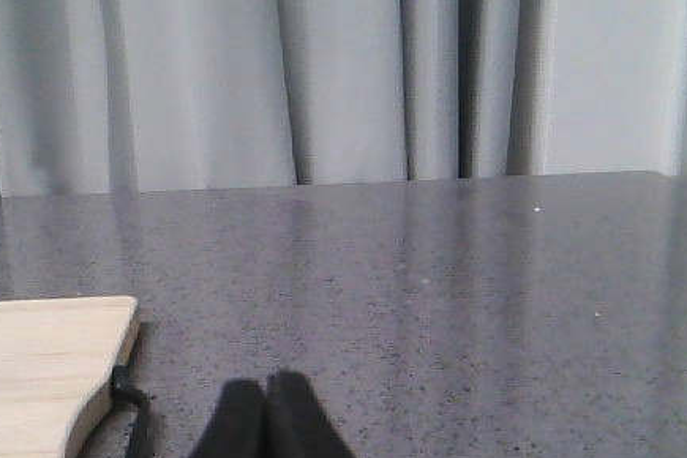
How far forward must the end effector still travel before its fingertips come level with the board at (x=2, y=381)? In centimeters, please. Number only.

20.9

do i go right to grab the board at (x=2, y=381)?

No.

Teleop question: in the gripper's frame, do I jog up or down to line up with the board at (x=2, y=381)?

down

